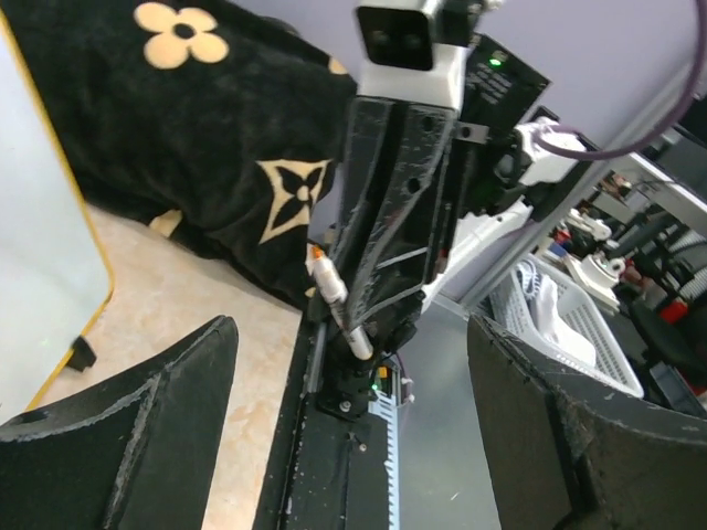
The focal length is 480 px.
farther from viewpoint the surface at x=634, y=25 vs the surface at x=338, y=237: the surface at x=634, y=25
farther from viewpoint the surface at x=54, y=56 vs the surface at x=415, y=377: the surface at x=415, y=377
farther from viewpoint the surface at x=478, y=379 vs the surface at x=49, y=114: the surface at x=49, y=114
